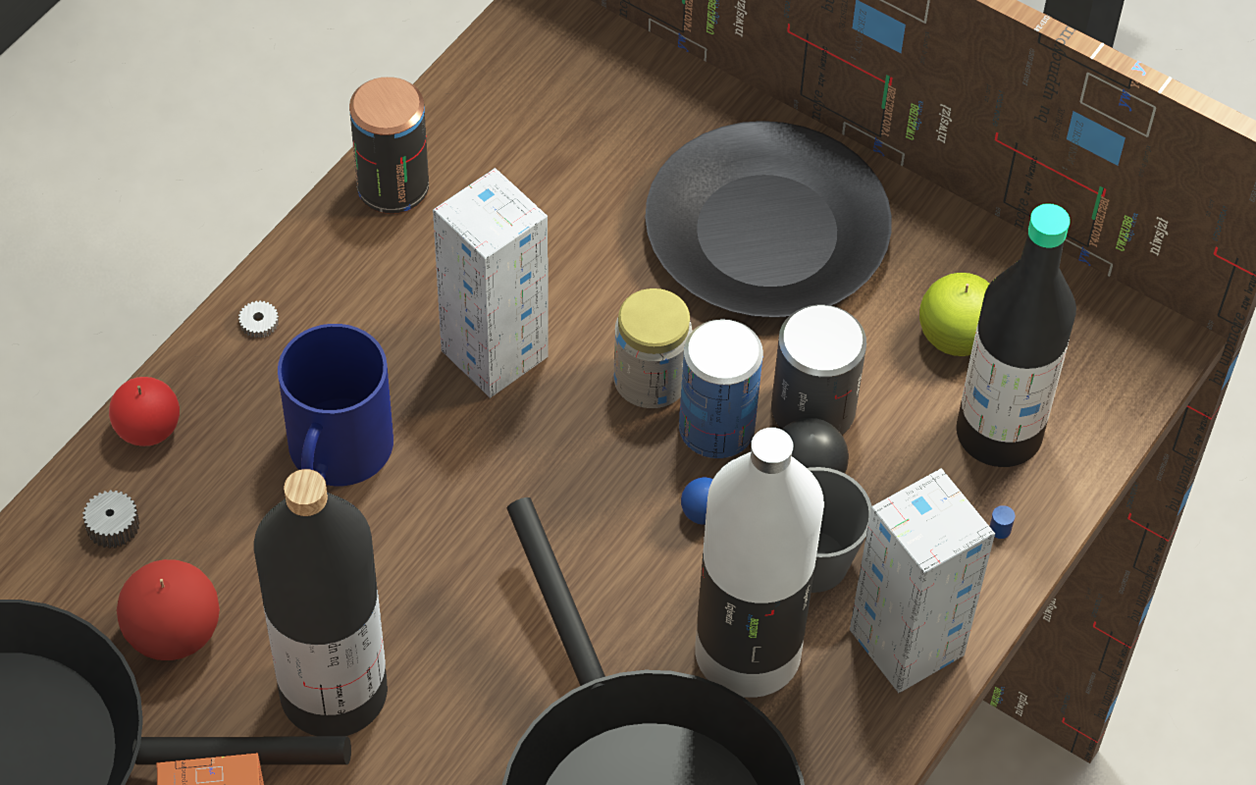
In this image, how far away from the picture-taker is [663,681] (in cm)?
224.7

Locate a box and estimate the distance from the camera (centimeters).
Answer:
(920, 579), 213.9 centimeters

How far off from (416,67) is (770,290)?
1343 mm

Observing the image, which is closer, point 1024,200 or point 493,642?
point 493,642

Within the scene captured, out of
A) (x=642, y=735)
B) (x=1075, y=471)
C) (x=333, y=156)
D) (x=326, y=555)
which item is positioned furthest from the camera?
(x=333, y=156)

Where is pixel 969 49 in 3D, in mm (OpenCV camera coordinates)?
(296, -297, 2423)

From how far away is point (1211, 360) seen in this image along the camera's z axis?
248.3 cm

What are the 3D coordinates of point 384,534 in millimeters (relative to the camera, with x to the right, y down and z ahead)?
(-206, 120, 2364)

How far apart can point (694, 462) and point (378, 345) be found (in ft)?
0.962

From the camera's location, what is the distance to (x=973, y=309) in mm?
2428

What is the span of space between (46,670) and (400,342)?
1.412 feet

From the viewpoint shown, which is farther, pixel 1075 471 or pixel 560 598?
pixel 1075 471

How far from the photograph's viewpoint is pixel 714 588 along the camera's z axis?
2.171m

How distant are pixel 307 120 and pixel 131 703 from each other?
5.174ft

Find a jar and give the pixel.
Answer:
[651,347]

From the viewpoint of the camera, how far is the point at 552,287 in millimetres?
2511

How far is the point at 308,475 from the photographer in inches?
79.84

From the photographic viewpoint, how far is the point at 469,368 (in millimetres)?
2441

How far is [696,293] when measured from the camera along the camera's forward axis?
97.69 inches
